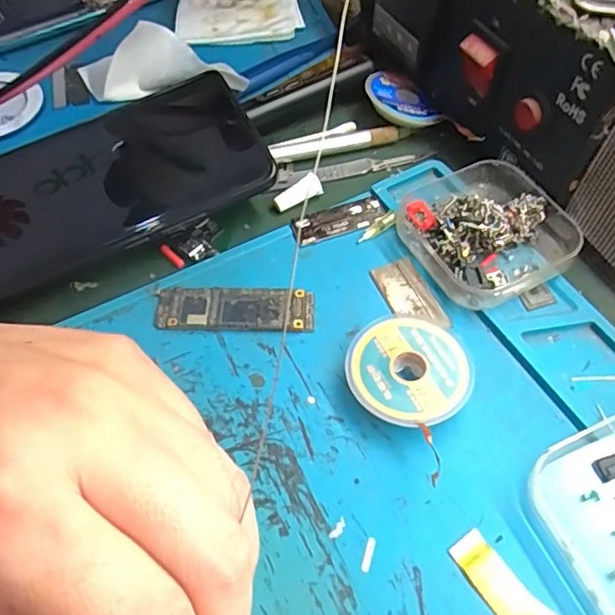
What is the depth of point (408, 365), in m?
0.203
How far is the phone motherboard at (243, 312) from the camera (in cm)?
23.0
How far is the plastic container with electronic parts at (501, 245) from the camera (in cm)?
24.0
